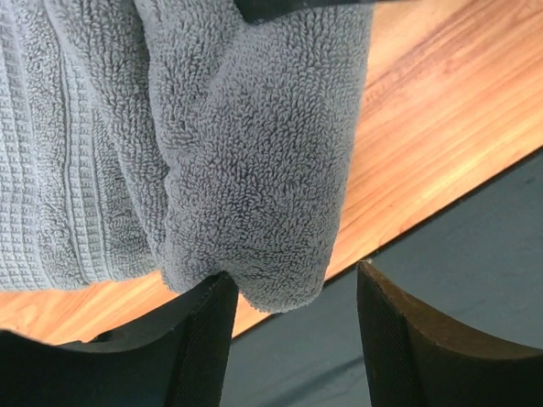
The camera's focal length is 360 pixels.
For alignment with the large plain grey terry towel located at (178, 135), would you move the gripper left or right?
left
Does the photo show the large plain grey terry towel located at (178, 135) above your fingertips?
yes
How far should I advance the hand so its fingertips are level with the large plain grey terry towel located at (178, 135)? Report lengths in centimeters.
approx. 0.6 centimeters
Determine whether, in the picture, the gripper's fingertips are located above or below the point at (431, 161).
below
